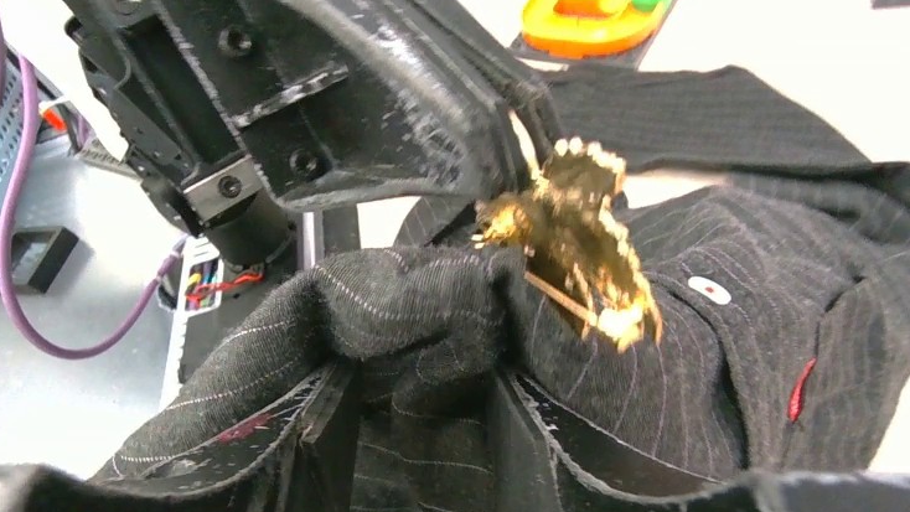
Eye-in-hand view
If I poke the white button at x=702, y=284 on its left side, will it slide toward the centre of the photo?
No

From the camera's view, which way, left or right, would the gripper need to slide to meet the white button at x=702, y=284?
Right

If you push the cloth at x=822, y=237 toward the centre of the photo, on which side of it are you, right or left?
Right

